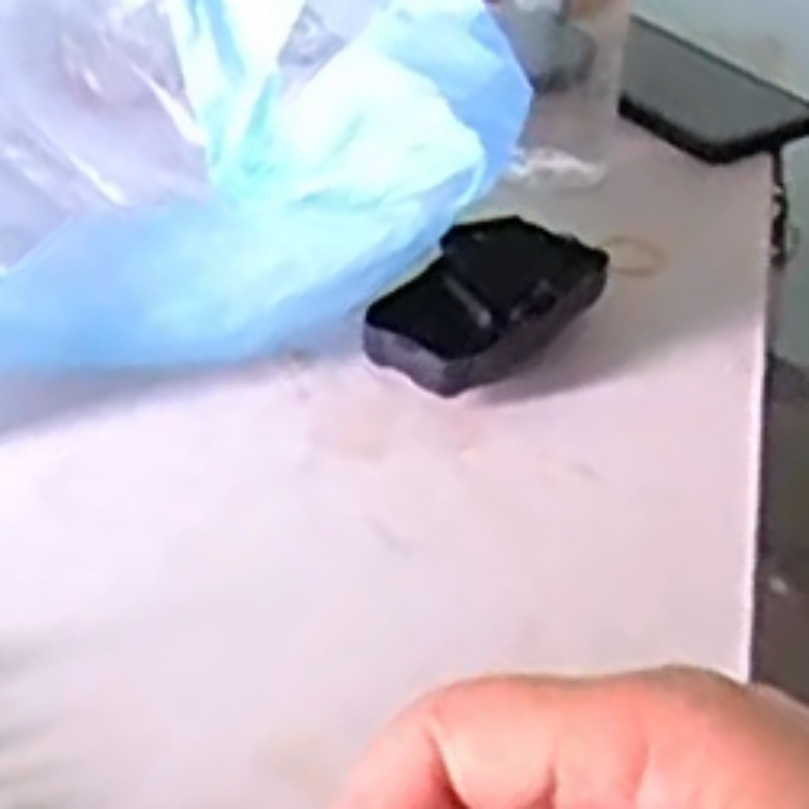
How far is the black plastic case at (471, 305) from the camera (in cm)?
70.0
